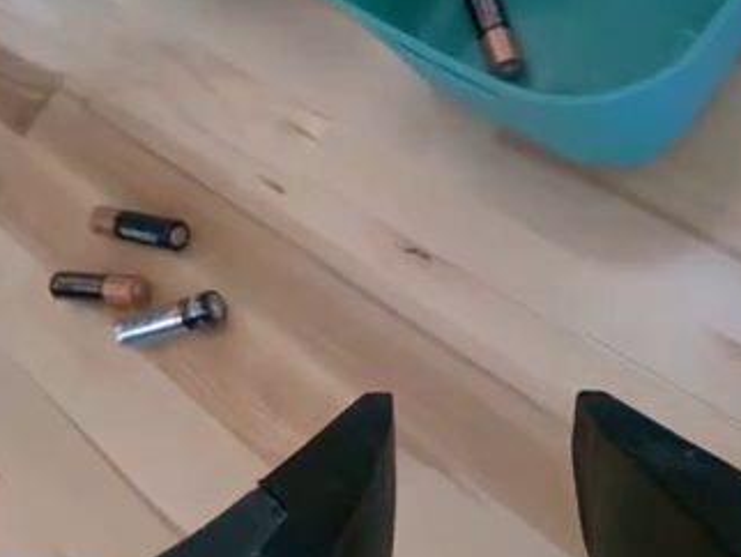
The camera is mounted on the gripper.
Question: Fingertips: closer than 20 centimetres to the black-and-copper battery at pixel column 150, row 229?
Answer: no

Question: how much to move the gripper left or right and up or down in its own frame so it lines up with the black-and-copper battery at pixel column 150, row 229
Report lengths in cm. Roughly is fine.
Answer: 12 centimetres to the left and 3 centimetres down

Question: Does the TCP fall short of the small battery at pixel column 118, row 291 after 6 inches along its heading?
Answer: yes

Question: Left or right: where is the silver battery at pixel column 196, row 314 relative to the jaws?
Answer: left

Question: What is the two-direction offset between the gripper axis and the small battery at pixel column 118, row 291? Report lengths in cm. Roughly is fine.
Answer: 14 centimetres to the left and 6 centimetres down

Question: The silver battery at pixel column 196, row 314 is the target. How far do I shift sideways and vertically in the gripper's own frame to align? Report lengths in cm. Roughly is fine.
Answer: 10 centimetres to the left and 6 centimetres down

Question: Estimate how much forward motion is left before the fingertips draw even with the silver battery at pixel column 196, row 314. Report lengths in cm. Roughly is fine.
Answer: 19 centimetres

